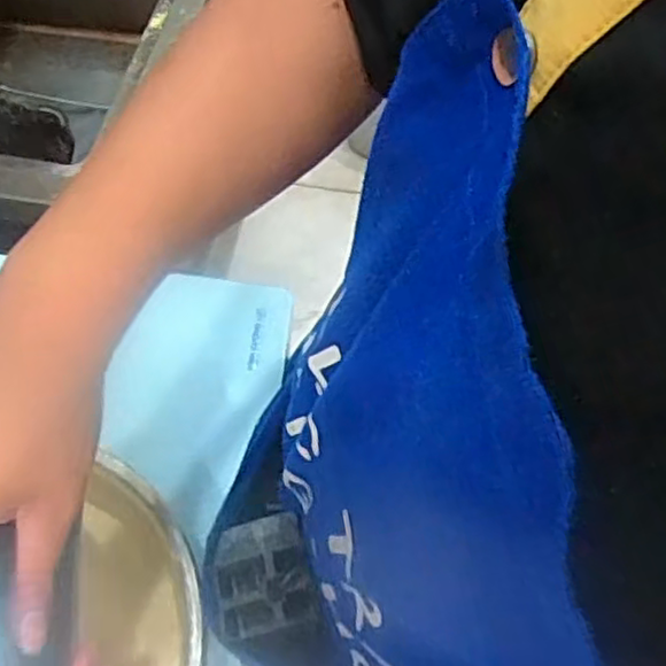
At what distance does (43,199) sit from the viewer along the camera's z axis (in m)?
0.822

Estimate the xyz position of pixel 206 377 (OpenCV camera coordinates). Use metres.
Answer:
(-0.109, 0.036, 0.648)

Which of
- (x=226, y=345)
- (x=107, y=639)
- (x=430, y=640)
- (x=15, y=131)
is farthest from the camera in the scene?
(x=15, y=131)

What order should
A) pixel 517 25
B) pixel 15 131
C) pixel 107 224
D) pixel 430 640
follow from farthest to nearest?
1. pixel 15 131
2. pixel 107 224
3. pixel 430 640
4. pixel 517 25

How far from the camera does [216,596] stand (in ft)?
1.433

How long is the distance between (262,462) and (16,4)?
45.26 inches

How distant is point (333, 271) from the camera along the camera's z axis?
703mm

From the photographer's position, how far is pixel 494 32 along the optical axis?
19.6cm

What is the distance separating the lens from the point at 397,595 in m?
0.285

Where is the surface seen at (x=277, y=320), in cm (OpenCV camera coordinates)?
(-5.0, -1.2, 66.8)

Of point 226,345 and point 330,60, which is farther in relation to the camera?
point 226,345

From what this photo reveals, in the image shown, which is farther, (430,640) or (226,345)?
(226,345)

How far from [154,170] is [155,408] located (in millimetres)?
337

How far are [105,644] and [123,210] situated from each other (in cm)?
29.9

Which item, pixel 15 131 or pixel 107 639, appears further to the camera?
pixel 15 131

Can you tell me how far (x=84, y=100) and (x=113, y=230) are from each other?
99.0 cm

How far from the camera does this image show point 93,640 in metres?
0.492

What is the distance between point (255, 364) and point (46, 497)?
13.47 inches

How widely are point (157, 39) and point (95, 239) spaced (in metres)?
0.728

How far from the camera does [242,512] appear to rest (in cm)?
45.7

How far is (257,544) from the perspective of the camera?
446 mm

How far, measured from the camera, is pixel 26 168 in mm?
846

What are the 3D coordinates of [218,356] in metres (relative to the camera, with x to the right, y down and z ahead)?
(-0.099, 0.019, 0.656)
